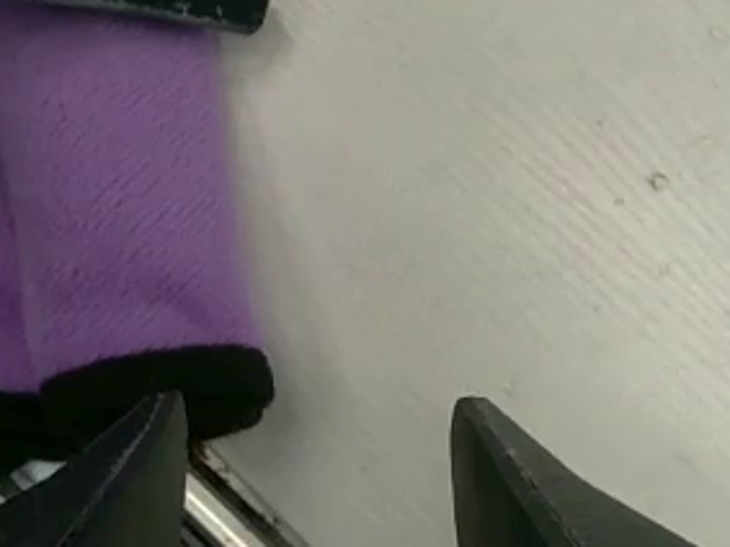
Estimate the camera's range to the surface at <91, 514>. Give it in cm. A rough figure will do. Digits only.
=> 10
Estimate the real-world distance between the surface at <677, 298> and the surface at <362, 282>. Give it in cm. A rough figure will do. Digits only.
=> 7
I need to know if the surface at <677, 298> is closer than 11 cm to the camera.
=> no
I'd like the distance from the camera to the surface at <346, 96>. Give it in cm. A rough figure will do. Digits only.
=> 23
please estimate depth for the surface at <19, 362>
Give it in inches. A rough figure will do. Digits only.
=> 8
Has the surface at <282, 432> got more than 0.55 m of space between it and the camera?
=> no
